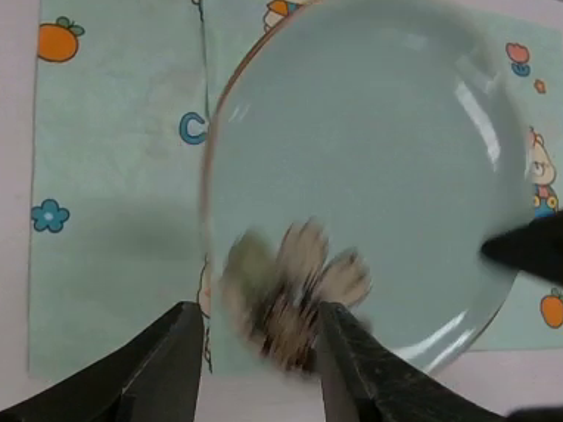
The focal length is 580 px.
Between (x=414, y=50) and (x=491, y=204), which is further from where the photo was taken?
(x=491, y=204)

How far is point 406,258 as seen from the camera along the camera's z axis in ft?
1.002

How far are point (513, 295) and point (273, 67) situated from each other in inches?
16.46

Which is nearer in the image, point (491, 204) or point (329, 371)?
point (329, 371)

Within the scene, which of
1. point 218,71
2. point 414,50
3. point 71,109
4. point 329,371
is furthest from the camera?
point 218,71

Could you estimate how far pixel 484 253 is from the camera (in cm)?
32.3

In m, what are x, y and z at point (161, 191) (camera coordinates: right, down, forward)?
(-0.093, -0.015, 0.451)

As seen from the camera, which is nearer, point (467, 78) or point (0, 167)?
point (467, 78)

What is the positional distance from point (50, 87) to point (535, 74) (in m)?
0.510

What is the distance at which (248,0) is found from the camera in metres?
0.523

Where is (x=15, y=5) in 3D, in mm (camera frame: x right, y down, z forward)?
(-200, -155, 441)

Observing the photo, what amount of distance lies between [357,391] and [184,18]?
460 millimetres

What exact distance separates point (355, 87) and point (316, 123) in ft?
0.094

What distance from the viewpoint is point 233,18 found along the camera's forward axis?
1.681 feet

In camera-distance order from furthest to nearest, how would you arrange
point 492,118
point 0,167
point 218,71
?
1. point 218,71
2. point 0,167
3. point 492,118

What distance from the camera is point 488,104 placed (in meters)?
0.316

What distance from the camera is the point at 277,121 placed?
258 mm

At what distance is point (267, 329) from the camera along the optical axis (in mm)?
256

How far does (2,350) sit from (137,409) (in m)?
0.350

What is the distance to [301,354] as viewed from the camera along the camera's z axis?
0.871ft

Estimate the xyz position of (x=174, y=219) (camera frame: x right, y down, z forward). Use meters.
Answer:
(-0.083, 0.007, 0.450)

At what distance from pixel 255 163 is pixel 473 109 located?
135 mm

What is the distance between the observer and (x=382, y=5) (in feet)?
0.894
